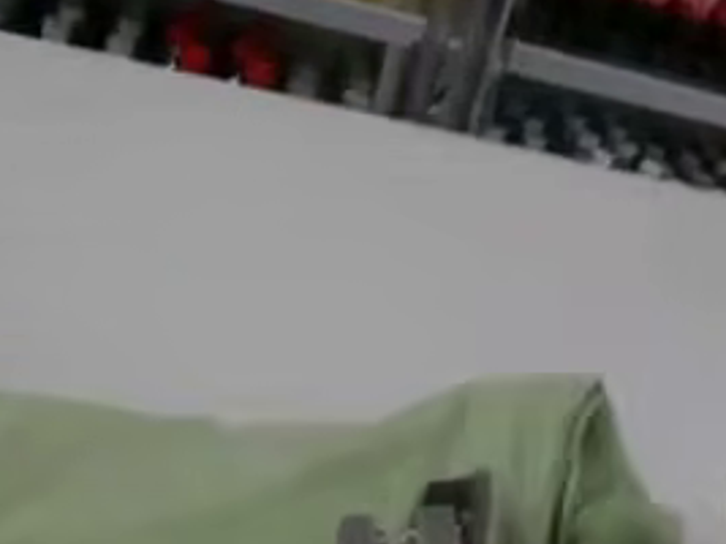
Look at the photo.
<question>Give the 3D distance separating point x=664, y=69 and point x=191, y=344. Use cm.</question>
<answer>100.7 centimetres</answer>
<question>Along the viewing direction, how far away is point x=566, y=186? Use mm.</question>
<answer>613 millimetres</answer>
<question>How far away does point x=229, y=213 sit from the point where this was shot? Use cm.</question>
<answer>47.1 centimetres</answer>
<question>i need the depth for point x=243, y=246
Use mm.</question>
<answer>450 millimetres</answer>
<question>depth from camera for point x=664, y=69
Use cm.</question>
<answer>120.4 centimetres</answer>
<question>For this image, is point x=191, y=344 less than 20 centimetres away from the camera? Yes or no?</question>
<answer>no</answer>
